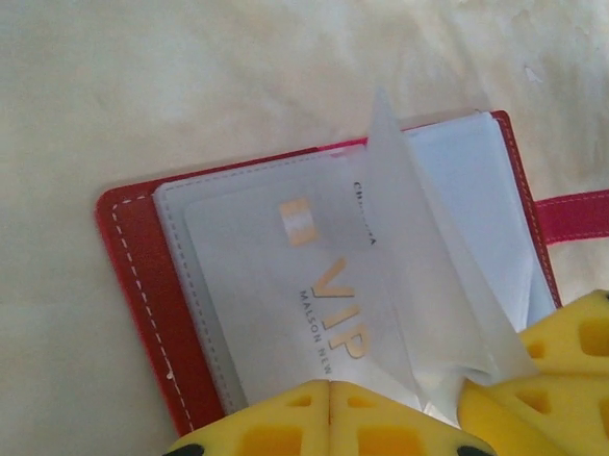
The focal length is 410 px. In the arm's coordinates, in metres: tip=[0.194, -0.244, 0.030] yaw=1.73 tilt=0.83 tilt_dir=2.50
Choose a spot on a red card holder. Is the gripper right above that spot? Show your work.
Red card holder: at (140, 281)
Spot straight below the gripper: (296, 391)
Gap right in the picture ≈ -0.038 m
Gap up in the picture ≈ 0.027 m
Picture right, in the arm's axes = (cos(yaw), sin(yaw)) = (cos(1.73), sin(1.73)) = (-0.159, 0.987)
Picture up, in the arm's axes = (-sin(yaw), cos(yaw)) = (-0.987, -0.159)
Move = gap right × picture right + gap up × picture up = -0.038 × (-0.159, 0.987) + 0.027 × (-0.987, -0.159) = (-0.021, -0.042) m
Goal = tip + move = (0.194, -0.244) + (-0.021, -0.042) = (0.173, -0.286) m
Length of the move = √((-0.021)² + (-0.042)²) = 0.047 m
Lined up (within 0.02 m)? 0.047 ≥ 0.02, so no
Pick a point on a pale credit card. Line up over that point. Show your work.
Pale credit card: at (302, 281)
Spot straight below the gripper: (296, 391)
Gap right in the picture ≈ 0.000 m
Gap up in the picture ≈ 0.028 m
Picture right, in the arm's axes = (cos(yaw), sin(yaw)) = (cos(1.73), sin(1.73)) = (-0.159, 0.987)
Picture up, in the arm's axes = (-sin(yaw), cos(yaw)) = (-0.987, -0.159)
Move = gap right × picture right + gap up × picture up = 0.000 × (-0.159, 0.987) + 0.028 × (-0.987, -0.159) = (-0.028, -0.004) m
Goal = tip + move = (0.194, -0.244) + (-0.028, -0.004) = (0.166, -0.248) m
Length of the move = √((-0.028)² + (-0.004)²) = 0.028 m
Lined up already (within 0.02 m)? 0.028 ≥ 0.02, so no
